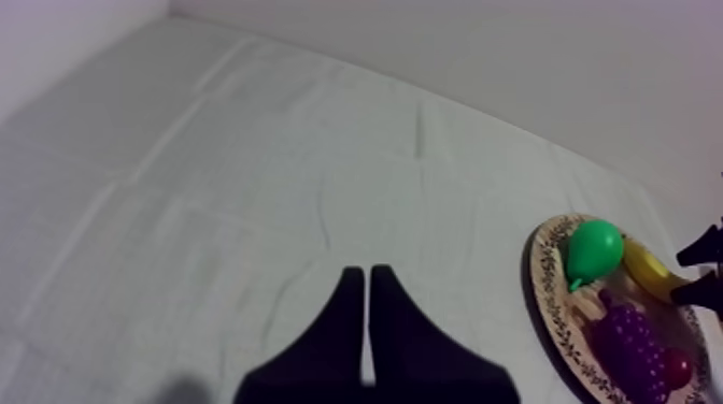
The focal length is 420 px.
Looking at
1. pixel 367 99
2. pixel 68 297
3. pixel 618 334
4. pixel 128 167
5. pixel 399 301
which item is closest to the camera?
pixel 399 301

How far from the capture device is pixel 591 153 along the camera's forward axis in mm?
672

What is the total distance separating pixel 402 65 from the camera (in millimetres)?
643

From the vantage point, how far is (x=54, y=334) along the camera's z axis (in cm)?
24.4

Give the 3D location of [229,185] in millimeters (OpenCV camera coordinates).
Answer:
(-129, -20, 394)

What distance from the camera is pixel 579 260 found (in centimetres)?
40.6

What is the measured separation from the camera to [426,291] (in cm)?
36.5

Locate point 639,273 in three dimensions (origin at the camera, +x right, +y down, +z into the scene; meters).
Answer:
(0.357, 0.087, 0.442)

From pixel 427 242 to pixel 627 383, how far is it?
0.25 metres

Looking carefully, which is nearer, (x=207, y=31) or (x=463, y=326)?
(x=463, y=326)

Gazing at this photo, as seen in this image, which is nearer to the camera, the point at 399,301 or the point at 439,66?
the point at 399,301

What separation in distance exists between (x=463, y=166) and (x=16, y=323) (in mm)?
519

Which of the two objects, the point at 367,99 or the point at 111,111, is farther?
the point at 367,99

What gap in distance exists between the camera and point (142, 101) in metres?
0.45

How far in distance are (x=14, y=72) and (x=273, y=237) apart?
1.271ft

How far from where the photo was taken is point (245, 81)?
20.84 inches

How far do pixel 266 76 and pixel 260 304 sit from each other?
0.35 m

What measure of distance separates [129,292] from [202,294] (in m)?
0.06

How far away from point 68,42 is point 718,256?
87.2 cm

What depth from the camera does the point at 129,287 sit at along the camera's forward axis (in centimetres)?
29.2

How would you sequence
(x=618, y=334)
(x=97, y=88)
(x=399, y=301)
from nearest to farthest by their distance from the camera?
(x=399, y=301)
(x=618, y=334)
(x=97, y=88)

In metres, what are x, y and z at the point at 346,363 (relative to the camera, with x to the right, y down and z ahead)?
(-0.003, 0.030, 0.074)

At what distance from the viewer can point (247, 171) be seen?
41.4 centimetres
